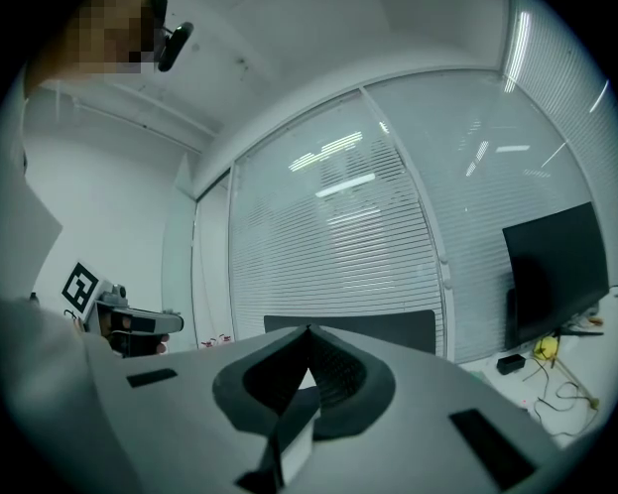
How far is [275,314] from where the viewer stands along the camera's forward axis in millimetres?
779

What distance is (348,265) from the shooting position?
0.63m

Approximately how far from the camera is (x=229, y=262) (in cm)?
104.1

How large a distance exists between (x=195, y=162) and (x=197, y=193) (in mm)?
1024

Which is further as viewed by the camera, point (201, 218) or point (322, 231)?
point (201, 218)

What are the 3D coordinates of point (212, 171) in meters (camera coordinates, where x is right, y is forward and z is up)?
(-1.110, 1.461, 0.881)

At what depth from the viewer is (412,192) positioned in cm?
53.6

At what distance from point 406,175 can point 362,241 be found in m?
0.36

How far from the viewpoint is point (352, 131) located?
721mm

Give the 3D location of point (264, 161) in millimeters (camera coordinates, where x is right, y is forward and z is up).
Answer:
(-349, 1059, 672)

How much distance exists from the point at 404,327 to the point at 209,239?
2.24 metres

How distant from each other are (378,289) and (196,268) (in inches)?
79.22

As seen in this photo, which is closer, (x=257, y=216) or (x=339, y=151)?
(x=339, y=151)

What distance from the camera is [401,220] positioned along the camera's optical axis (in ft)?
1.80

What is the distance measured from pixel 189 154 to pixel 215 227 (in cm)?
145.1

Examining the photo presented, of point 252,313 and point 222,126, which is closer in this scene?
point 252,313

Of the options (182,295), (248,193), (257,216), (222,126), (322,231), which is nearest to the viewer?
(322,231)

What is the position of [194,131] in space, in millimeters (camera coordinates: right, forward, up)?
(-1789, 1676, 1823)

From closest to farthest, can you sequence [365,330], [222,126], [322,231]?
1. [365,330]
2. [322,231]
3. [222,126]

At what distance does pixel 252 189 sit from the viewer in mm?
1061

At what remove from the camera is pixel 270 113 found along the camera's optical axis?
1.12 m

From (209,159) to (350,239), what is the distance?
2.13 m

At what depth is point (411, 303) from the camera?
0.48 m
